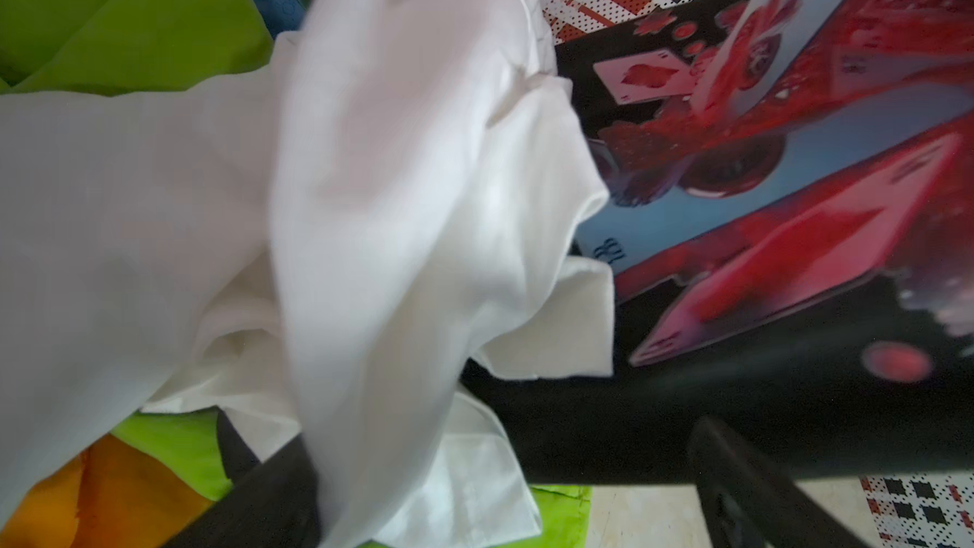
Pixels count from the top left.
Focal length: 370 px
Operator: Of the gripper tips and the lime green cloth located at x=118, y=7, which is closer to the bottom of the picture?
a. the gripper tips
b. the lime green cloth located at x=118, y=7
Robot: a
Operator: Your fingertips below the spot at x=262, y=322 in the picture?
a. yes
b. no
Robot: a
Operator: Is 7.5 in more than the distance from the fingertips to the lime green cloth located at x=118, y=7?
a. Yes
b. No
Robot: b
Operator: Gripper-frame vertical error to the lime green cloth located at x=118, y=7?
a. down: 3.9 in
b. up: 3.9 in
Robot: b
